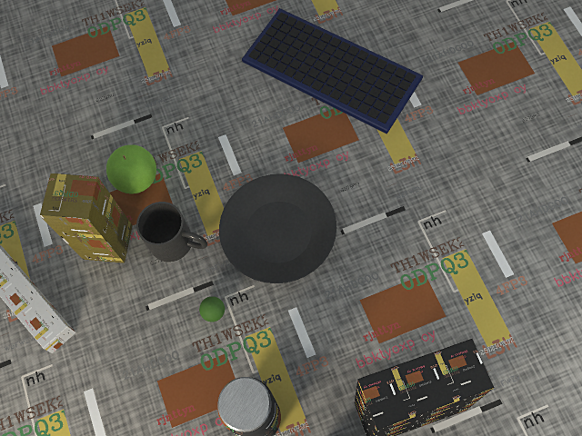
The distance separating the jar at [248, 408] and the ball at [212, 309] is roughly 0.212m.
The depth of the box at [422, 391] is 0.881m.
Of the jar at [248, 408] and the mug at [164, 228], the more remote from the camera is the mug.
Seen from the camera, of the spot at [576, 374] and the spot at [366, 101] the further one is the spot at [366, 101].
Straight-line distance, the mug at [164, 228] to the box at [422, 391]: 0.529m.
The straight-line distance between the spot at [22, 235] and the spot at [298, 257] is 0.470m.
